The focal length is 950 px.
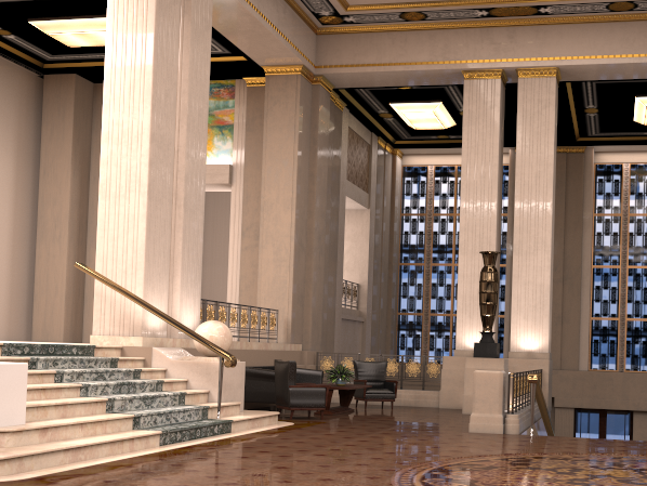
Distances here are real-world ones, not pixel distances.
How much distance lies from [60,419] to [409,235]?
17.7 meters

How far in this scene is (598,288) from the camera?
2402 cm

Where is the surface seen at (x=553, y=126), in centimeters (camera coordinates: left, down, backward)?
(-425, -215, -1754)

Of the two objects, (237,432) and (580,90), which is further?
(580,90)

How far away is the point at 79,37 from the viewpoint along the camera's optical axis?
17.4 meters

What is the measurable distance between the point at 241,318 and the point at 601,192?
39.7 ft

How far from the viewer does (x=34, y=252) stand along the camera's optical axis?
19937 mm

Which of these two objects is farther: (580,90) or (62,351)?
(580,90)

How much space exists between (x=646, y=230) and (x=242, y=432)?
15831 mm

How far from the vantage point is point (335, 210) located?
67.5ft

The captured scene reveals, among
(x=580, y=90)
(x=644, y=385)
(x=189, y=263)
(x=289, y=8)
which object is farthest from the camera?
(x=644, y=385)

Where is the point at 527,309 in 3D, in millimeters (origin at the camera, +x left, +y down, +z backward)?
(-3750, 1209, -17275)

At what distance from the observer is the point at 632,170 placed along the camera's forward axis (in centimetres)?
2412

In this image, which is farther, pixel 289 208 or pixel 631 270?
pixel 631 270

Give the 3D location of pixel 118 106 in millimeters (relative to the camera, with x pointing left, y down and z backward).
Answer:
(2655, -1759, -12861)

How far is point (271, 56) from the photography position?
17969 mm

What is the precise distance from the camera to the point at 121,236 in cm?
1263

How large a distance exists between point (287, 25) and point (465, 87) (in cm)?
352

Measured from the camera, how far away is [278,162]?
721 inches

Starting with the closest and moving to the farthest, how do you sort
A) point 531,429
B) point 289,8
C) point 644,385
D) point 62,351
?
1. point 62,351
2. point 531,429
3. point 289,8
4. point 644,385

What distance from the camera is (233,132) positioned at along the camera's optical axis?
1950 cm

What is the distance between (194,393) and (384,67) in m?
9.05

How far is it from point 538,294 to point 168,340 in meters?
7.37
